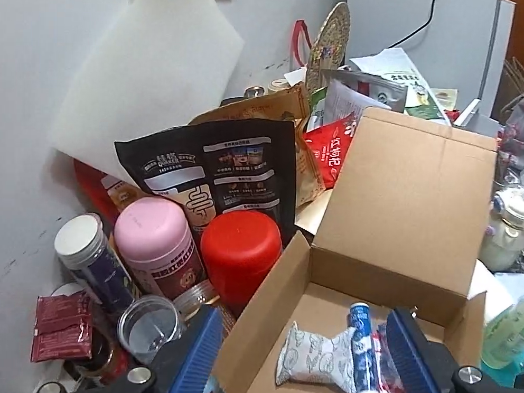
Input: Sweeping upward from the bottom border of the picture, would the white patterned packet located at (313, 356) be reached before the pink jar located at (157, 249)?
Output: Yes
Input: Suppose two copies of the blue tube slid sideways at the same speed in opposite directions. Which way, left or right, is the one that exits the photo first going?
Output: Right
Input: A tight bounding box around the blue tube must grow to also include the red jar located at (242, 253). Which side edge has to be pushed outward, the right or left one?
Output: Left
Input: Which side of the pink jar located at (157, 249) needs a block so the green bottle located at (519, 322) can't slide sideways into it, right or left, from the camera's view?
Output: Right
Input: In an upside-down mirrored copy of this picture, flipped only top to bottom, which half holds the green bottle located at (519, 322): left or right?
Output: Right
